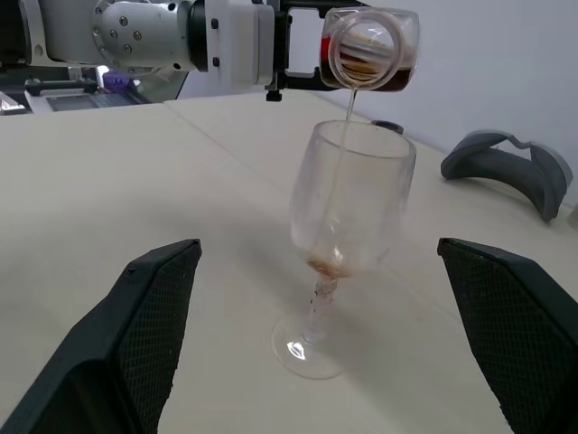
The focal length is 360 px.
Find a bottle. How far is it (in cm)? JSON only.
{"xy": [370, 44], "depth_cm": 18.1}
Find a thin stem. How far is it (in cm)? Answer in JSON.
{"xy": [321, 302], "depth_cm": 26.8}
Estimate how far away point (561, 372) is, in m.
0.059
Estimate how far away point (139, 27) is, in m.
0.227
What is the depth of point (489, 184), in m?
0.578
